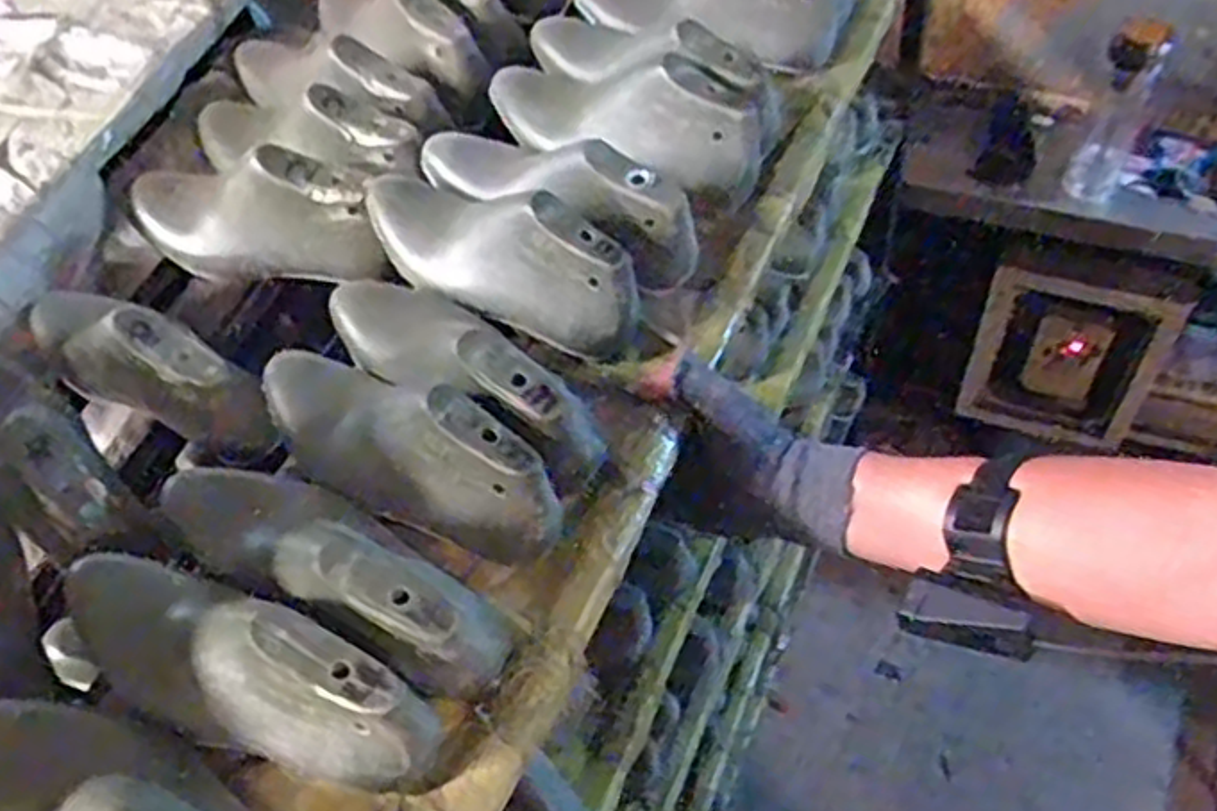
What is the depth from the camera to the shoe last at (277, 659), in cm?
51.9
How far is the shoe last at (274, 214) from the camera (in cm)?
81.4
